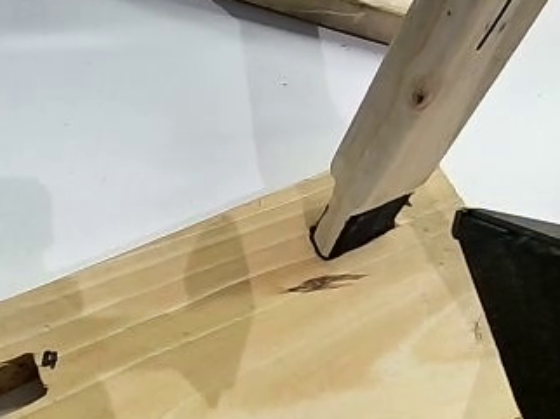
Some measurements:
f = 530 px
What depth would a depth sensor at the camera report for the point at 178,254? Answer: around 17.8 centimetres
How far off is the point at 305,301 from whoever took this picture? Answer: around 18.5 centimetres
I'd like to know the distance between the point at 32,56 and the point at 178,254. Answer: around 11.6 centimetres
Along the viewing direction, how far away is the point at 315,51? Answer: around 26.6 centimetres
